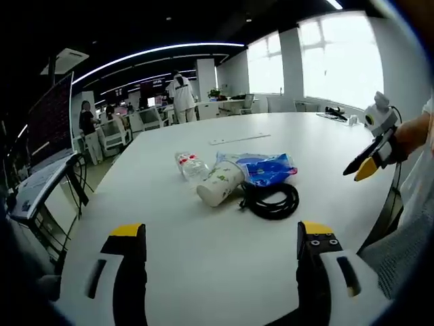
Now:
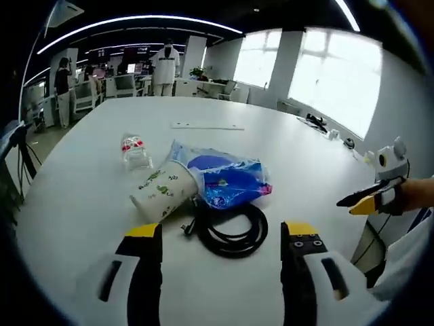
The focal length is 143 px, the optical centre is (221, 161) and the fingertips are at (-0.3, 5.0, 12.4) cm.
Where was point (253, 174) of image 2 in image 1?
[282, 163]
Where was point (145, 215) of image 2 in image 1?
[209, 200]
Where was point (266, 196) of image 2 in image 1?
[295, 176]
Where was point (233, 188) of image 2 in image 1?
[269, 173]
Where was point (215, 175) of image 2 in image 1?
[254, 166]
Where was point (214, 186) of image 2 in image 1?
[255, 174]
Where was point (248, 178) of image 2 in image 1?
[278, 165]
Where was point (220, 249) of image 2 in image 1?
[267, 214]
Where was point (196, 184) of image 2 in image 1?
[243, 173]
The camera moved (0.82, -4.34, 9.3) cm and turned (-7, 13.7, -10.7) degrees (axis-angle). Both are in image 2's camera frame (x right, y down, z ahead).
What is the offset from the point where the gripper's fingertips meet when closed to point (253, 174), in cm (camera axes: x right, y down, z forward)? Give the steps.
Match in image 1: (282, 163)
Lens distortion: small
Without the rotation = (282, 163) rotated by (7, -13.7, 10.7) degrees = (245, 153)
Parallax in y = 153 - 174 = -21 px
Pixels from centre = 153 - 161 = -8 px
Depth = (focal length * move down - pixels from centre * move ahead) / parallax = (143 * (-4.34) - (-8) * 9.3) / (-21) = (-620.62 - (-74.4)) / (-21) = -546.22 / (-21) = 26.0 cm
Right of the camera: about 6.0 cm
Down from the camera: about 2.5 cm
From the fingertips = (right, down, depth) - fingertips = (6.0, 2.5, 26.0) - (-0.3, 5.0, 12.4) = (6.3, -2.5, 13.6) cm
Between the fingers? no
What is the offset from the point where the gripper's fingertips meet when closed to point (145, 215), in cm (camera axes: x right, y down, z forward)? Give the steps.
Match in image 1: (209, 200)
Lens distortion: too large to triangulate
Depth: about 15.2 cm
Right of the camera: about -9.5 cm
Down from the camera: about 6.8 cm
From the fingertips = (right, down, depth) - fingertips = (-9.5, 6.8, 15.2) - (-0.3, 5.0, 12.4) = (-9.2, 1.8, 2.8) cm
Between the fingers? no
